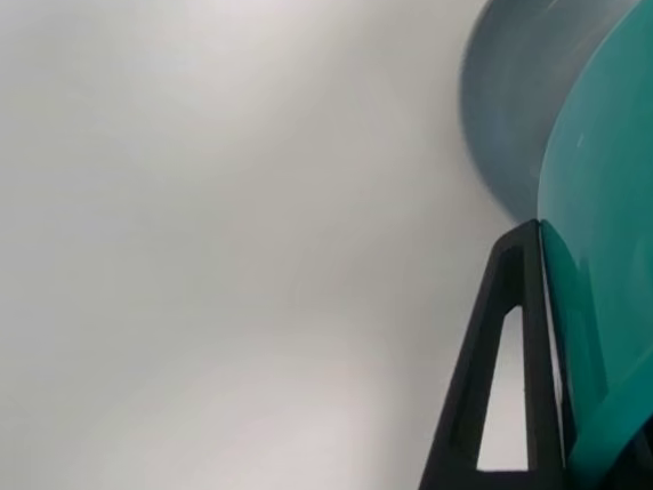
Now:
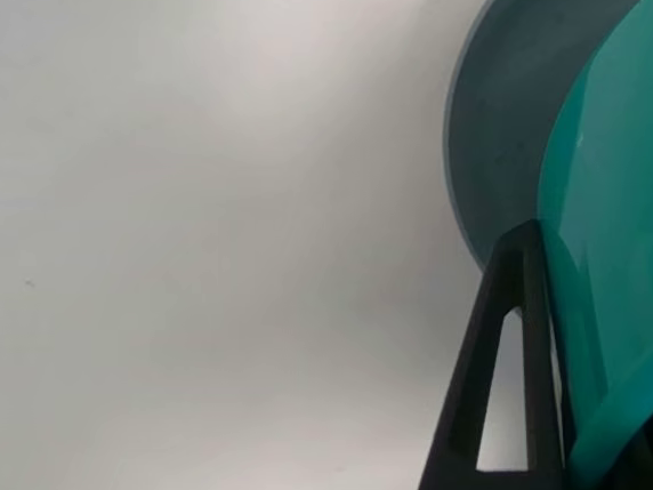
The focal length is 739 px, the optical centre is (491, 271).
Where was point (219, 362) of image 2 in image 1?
[288, 280]
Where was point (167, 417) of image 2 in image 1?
[242, 327]
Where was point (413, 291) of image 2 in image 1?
[440, 221]
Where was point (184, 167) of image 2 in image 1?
[275, 127]
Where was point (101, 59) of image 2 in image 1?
[221, 49]
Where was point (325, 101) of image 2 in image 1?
[382, 79]
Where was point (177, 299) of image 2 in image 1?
[260, 229]
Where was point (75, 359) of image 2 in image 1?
[175, 279]
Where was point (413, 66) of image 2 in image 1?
[446, 55]
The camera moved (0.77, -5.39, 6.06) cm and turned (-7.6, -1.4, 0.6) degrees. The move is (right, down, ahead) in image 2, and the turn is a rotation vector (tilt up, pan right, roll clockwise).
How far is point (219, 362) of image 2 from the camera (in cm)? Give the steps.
Same point in image 1: (288, 280)
Lens distortion: small
Corrected for the turn = (288, 280) rotated by (7.6, 1.4, -0.6) degrees = (306, 184)
Parallax in y = 184 − 362 = -178 px
Pixels from centre = 184 − 271 = -87 px
Depth = (focal length × move down − pixels from centre × move ahead) / parallax = (739 × (-5.39) − (-87) × 6.06) / (-178) = (-3983.21 − (-527.22)) / (-178) = -3455.99 / (-178) = 19.4 cm
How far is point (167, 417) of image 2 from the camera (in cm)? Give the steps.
Same point in image 1: (242, 327)
Lens distortion: small
Corrected for the turn = (242, 327) rotated by (7.6, 1.4, -0.6) degrees = (262, 231)
Parallax in y = 231 − 417 = -186 px
Pixels from centre = 231 − 271 = -40 px
Depth = (focal length × move down − pixels from centre × move ahead) / parallax = (739 × (-5.39) − (-40) × 6.06) / (-186) = (-3983.21 − (-242.4)) / (-186) = -3740.81 / (-186) = 20.1 cm
